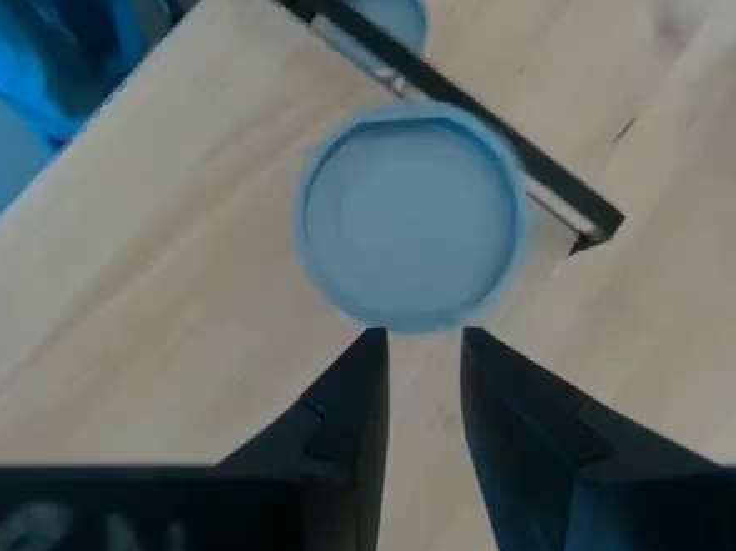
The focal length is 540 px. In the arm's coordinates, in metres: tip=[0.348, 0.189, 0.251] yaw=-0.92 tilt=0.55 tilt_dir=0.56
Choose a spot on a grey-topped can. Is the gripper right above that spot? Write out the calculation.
Grey-topped can: pixel (413, 218)
Spot straight below the gripper: (361, 370)
Gap right in the image ≈ 0.003 m
Gap up in the image ≈ 0.038 m
Image right, in the arm's axes = (cos(yaw), sin(yaw)) = (cos(-0.92), sin(-0.92)) = (0.606, -0.796)
Image up, in the arm's axes = (-sin(yaw), cos(yaw)) = (0.796, 0.606)
Move = gap right × image right + gap up × image up = 0.003 × (0.606, -0.796) + 0.038 × (0.796, 0.606) = (0.032, 0.021) m
Goal = tip + move = (0.348, 0.189) + (0.032, 0.021) = (0.380, 0.210) m
Length of the move = √(0.032² + 0.021²) = 0.038 m
Lined up (within 0.02 m)? 0.038 ≥ 0.02, so no
